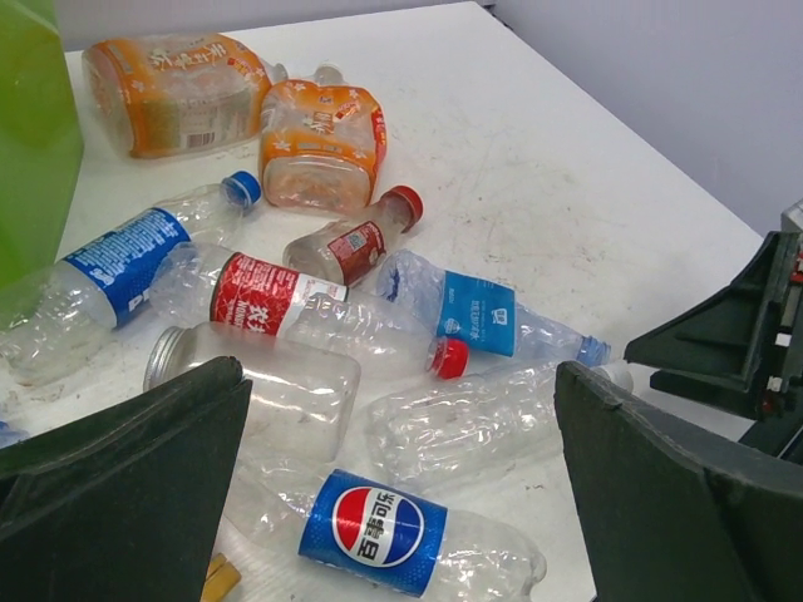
<question>With sorted(objs, key=lambda o: o.x), would the bottle located at (40, 326) appear before or after a detection at the image's centre column?</question>
<answer>before</answer>
<question>Scanning this image right to left, as in Arabic, would you reach the bottle located at (40, 326) after or before the centre?</question>
<answer>after</answer>
